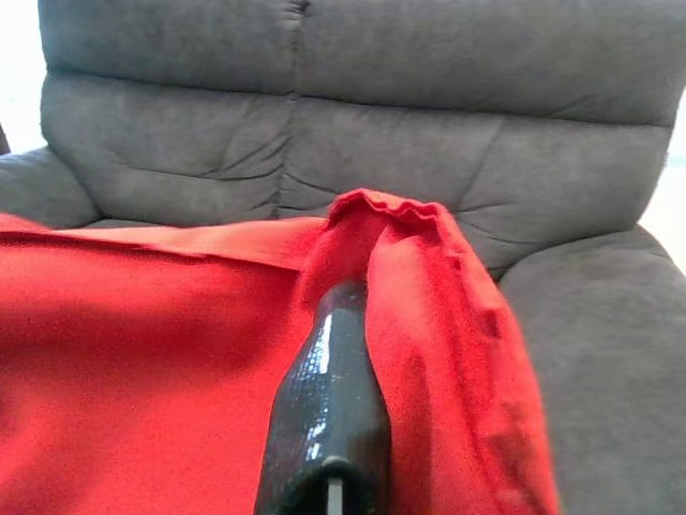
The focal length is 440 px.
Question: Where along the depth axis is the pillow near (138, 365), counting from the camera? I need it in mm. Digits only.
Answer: 108

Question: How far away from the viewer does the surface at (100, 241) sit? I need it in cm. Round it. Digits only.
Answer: 11

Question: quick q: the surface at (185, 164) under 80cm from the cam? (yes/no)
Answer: no

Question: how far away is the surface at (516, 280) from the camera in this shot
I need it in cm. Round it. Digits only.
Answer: 76

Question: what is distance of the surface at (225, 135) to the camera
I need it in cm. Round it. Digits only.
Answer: 95

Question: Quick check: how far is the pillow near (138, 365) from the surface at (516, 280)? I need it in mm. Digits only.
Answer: 747

